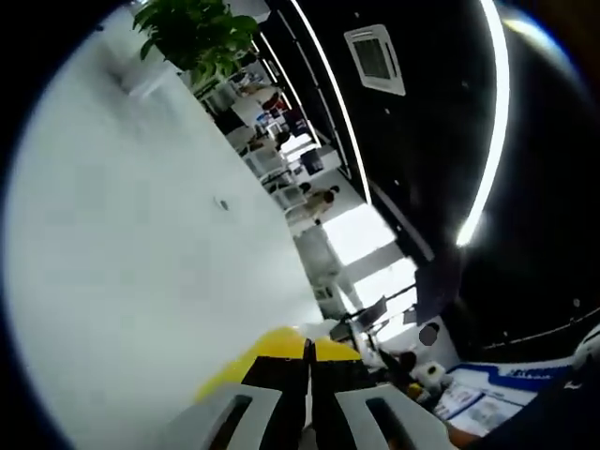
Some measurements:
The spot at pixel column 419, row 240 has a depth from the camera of 153.2 inches.
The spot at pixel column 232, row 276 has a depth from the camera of 16.2 inches.
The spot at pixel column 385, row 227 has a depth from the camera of 211.0 inches.
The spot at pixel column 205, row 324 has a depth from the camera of 10.2 inches.
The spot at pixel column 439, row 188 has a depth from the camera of 98.3 inches.
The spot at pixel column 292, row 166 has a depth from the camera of 146.1 inches.
